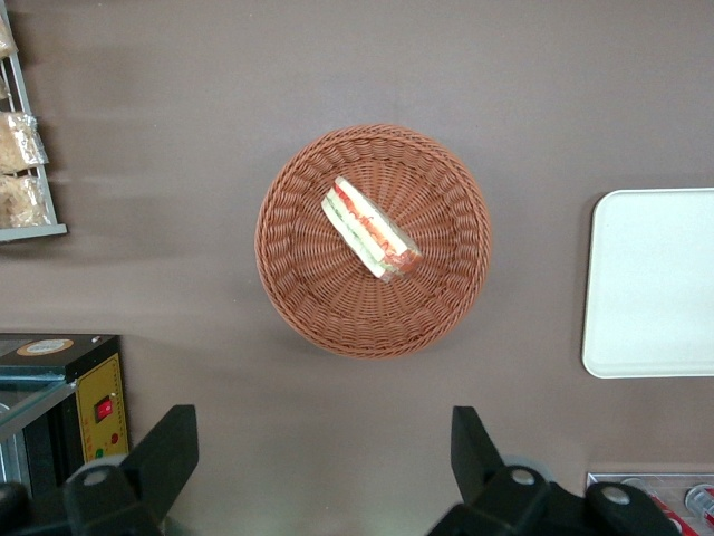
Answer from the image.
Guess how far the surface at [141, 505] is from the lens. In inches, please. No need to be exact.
It's 3 inches away.
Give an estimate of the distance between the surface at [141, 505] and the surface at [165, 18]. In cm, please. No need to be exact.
roughly 62 centimetres
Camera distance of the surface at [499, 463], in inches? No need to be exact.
The depth is 4 inches.
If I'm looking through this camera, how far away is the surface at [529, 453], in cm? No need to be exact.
That's 65 centimetres.
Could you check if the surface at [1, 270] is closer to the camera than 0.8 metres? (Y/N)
Y
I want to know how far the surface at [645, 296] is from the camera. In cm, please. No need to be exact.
I'd estimate 60 centimetres.
